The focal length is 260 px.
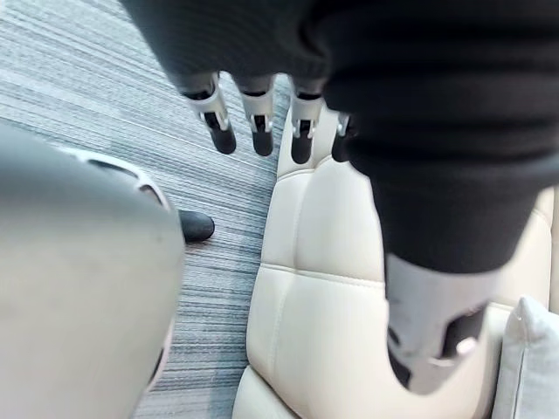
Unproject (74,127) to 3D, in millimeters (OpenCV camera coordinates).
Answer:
(-399, -170, 497)

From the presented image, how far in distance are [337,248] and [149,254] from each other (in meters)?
0.279

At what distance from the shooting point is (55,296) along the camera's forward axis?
3.85 inches

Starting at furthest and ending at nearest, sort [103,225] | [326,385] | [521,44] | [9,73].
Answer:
[9,73]
[326,385]
[103,225]
[521,44]

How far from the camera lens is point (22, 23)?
46.5 centimetres

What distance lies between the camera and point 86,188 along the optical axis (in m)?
0.110

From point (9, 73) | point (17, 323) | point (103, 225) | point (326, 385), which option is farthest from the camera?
point (9, 73)

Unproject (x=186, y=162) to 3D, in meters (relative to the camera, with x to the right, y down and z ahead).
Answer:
(-0.224, -0.123, 0.591)

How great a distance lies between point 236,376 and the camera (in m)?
0.621

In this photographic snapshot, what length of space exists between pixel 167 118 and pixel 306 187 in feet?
1.146

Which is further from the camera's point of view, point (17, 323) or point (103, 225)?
point (103, 225)

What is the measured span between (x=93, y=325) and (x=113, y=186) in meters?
0.060

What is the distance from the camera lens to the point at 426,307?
6.9 centimetres

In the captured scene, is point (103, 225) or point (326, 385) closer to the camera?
point (103, 225)

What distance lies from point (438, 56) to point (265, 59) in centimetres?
4.1

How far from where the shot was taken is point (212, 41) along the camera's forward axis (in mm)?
62

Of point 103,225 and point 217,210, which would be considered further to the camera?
point 217,210

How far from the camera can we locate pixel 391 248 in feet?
0.219

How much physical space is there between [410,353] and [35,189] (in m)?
0.144

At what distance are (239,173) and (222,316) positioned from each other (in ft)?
1.125

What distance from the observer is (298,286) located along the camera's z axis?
16.62 inches

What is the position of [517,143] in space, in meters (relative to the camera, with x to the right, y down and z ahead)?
(0.040, -0.013, 0.045)

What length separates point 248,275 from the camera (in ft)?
2.130
